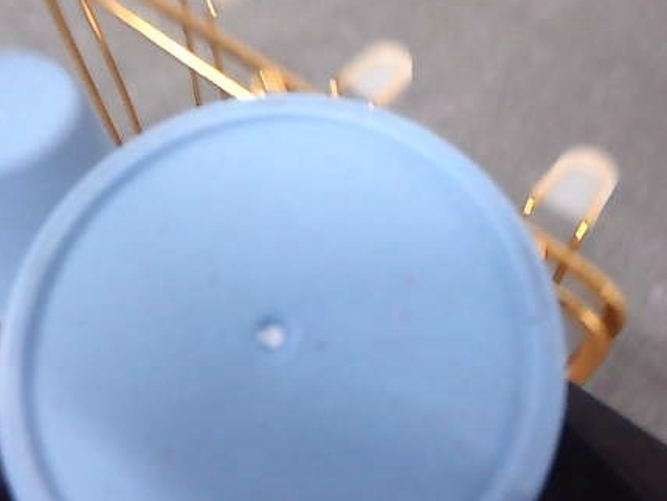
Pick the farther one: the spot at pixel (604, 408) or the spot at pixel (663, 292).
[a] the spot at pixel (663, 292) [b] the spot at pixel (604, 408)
a
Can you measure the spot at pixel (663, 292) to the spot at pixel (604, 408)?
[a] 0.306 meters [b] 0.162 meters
a
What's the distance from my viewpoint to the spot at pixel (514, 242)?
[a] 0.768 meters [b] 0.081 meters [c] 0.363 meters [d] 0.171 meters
b
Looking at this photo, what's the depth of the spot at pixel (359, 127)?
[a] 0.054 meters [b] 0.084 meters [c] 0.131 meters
b
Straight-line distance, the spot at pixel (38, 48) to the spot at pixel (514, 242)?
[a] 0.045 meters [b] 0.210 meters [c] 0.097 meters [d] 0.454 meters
d
